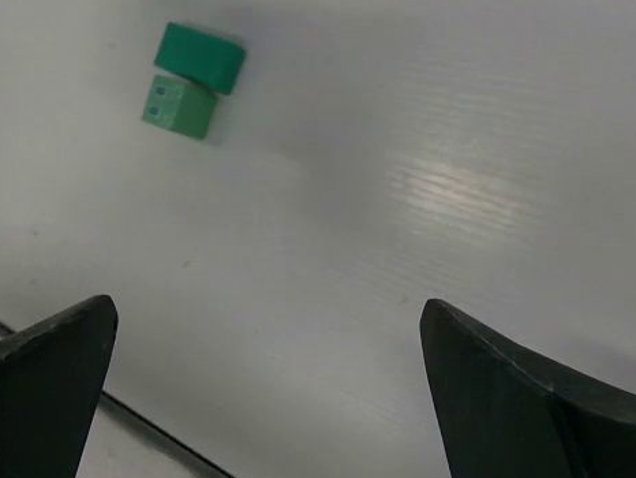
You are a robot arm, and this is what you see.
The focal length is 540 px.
Hey, how wide's the green block at (x=190, y=53)? Roughly is fine. Tell me briefly.
About 3 centimeters.
More than 2 centimeters wide: is that true of the green cube at (x=182, y=105)? (Y/N)
Y.
